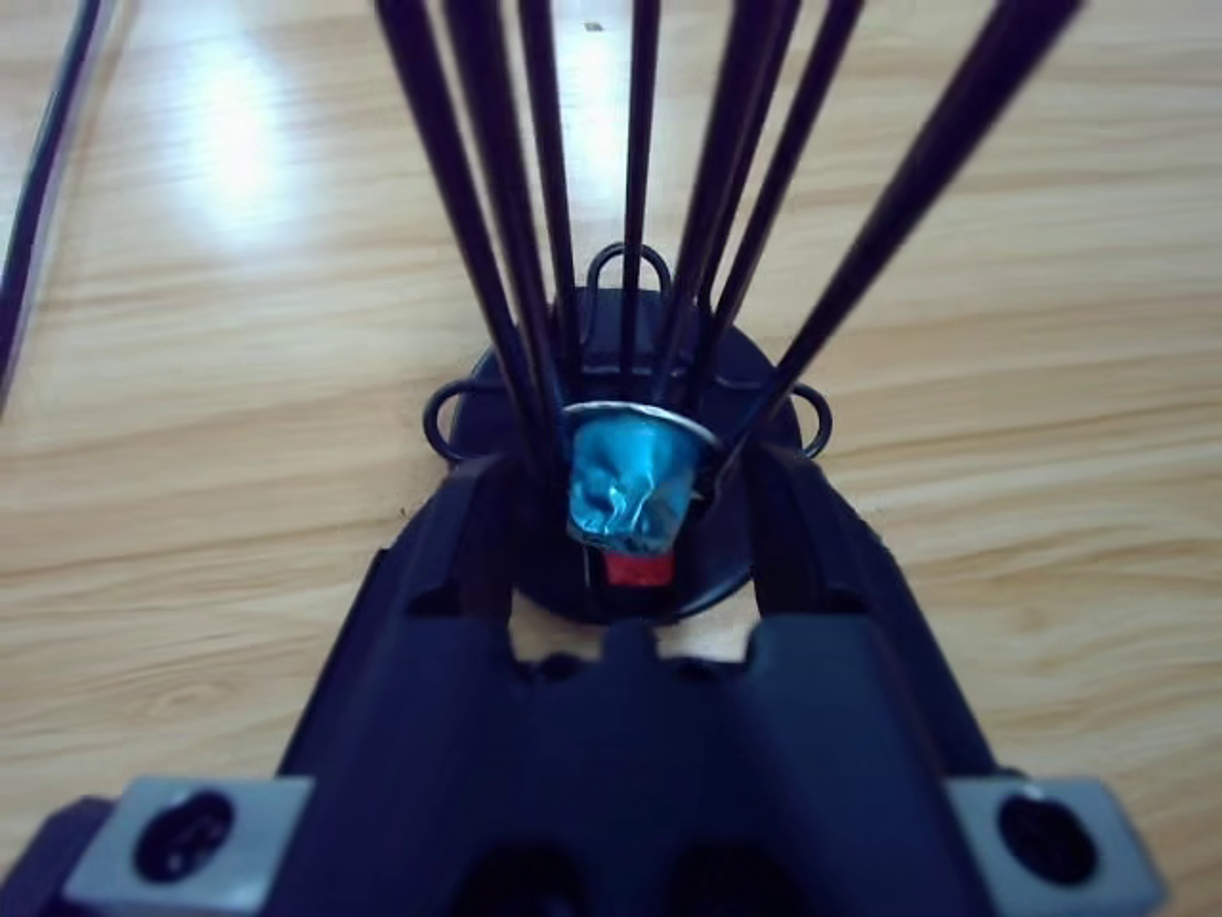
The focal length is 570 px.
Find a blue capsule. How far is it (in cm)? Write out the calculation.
Pixel: (631, 476)
Edge pixels: (640, 405), (640, 554)
Size in the image = 554 - 405 = 149 px
Actual size ≈ 3.0 cm
Distance from the camera = focal length * actual size / size in the image = 570 * 3.0 / 149 = 11.5 cm
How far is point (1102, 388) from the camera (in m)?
0.198
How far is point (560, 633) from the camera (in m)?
0.168
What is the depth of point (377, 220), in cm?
20.1
